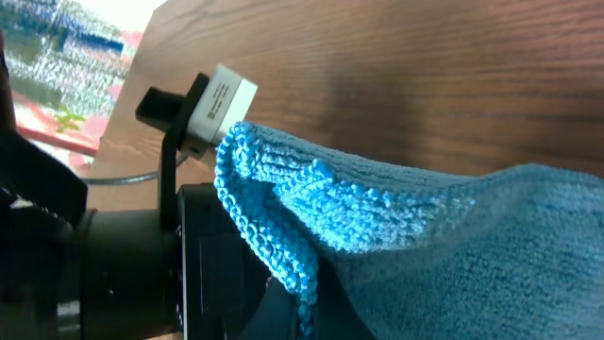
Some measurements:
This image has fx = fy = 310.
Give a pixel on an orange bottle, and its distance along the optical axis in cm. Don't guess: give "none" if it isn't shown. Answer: none
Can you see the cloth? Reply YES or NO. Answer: YES
